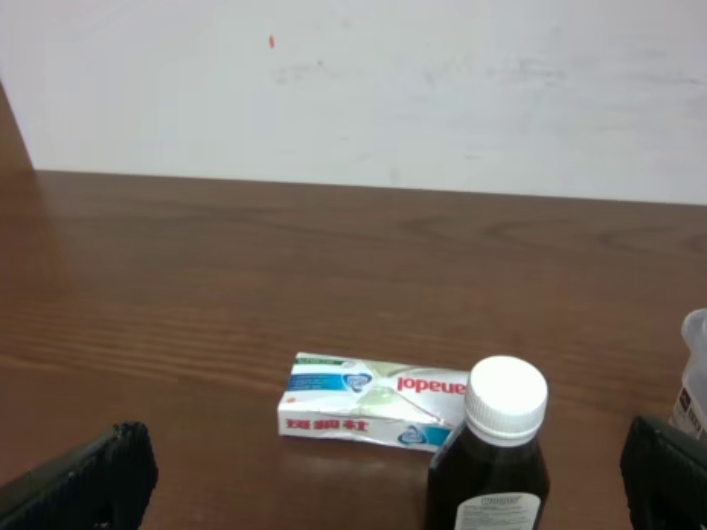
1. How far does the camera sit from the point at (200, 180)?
It's about 65.9 cm away.
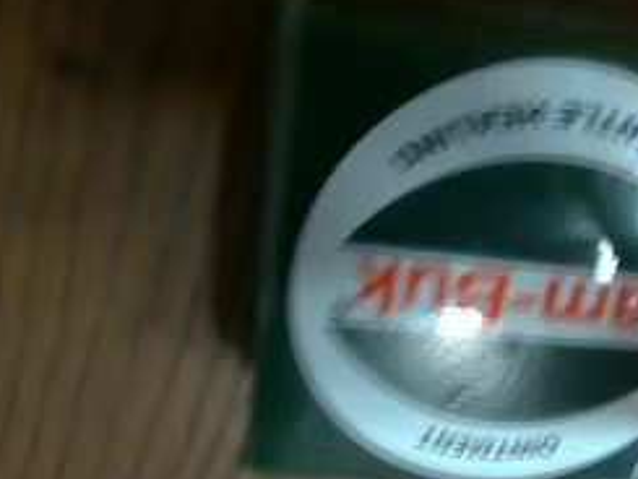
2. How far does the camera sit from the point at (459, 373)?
It's about 10.1 cm away.
